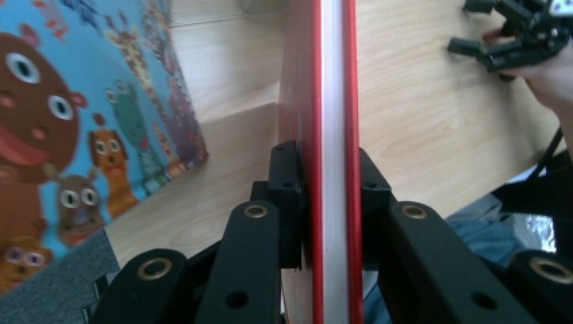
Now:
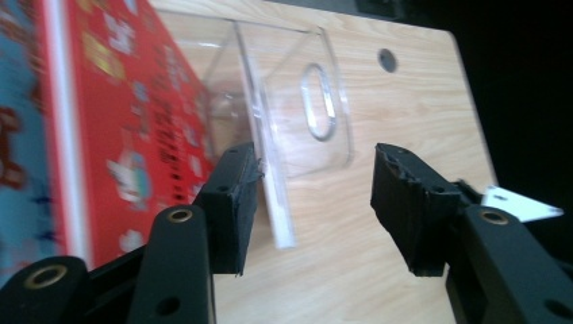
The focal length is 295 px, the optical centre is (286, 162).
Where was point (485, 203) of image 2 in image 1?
[554, 14]
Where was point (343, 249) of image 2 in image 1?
[380, 85]
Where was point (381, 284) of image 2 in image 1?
[420, 124]
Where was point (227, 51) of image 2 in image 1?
out of view
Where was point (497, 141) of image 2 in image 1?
out of view
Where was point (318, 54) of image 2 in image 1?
out of view
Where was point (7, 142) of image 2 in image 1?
moved
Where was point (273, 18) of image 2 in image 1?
out of view
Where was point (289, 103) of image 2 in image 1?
out of view
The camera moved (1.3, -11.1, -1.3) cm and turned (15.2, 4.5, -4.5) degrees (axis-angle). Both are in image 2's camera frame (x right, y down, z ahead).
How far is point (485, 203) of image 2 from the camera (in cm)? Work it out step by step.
In image 1: (554, 14)
Lens distortion: small
Without the rotation = (554, 14) rotated by (-15.2, -4.5, 4.5) degrees = (503, 125)
Shift in y = 125 − 203 = -78 px
Pixels from centre = 125 − 162 = -37 px
Depth = (focal length × move down − pixels from centre × move ahead) / shift = (295 × (-11.1) − (-37) × (-1.3)) / (-78) = (-3274.5 − 48.1) / (-78) = -3322.6 / (-78) = 42.6 cm
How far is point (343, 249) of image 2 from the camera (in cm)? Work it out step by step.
In image 1: (380, 85)
Lens distortion: small
Without the rotation = (380, 85) rotated by (-15.2, -4.5, 4.5) degrees = (355, 172)
Shift in y = 172 − 249 = -77 px
Pixels from centre = 172 − 162 = 10 px
Depth = (focal length × move down − pixels from centre × move ahead) / shift = (295 × (-11.1) − 10 × (-1.3)) / (-77) = (-3274.5 − (-13)) / (-77) = -3261.5 / (-77) = 42.4 cm
